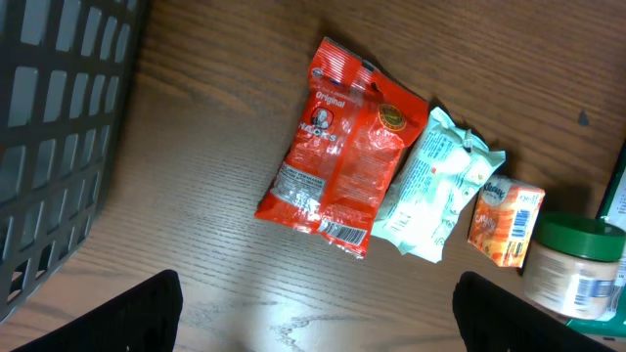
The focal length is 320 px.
Which is nearer to the camera, would you say: the spot at column 79, row 88 or the spot at column 400, row 178? Answer in JSON.
Answer: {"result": "spot at column 79, row 88"}
Is the camera closer to the spot at column 37, row 114 than to the spot at column 541, row 240? Answer in JSON.
Answer: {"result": true}
For this photo, is the spot at column 88, row 187 or the spot at column 136, row 282 closer to the camera? Answer in JSON.
Answer: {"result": "spot at column 88, row 187"}
Give me the range from the camera to the spot at column 286, row 138. [cm] Round it. Answer in JSON.
Answer: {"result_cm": 29}
If you measured straight from the spot at column 37, row 114 to the spot at column 400, row 178 with a ruler, what would you get? [cm] Round it. Answer in JSON.
Answer: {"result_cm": 25}
